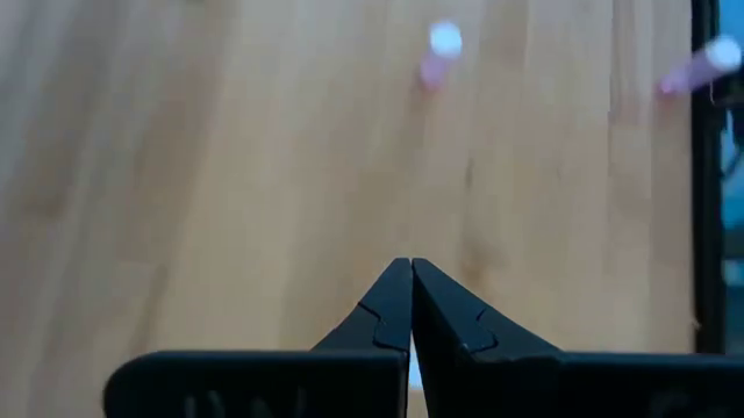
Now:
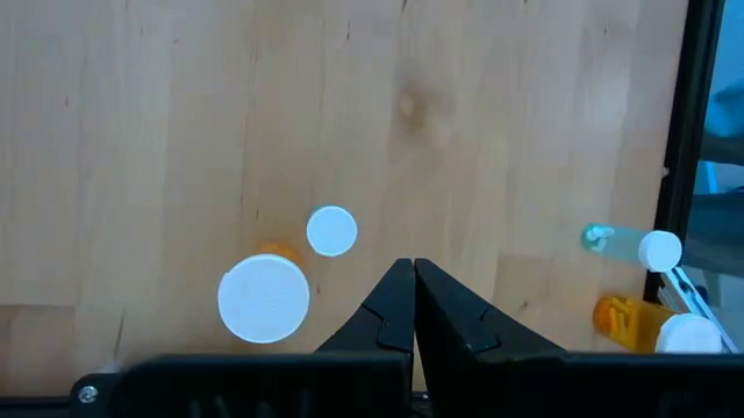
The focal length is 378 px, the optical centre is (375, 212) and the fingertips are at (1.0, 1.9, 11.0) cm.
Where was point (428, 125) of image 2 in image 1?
[484, 277]
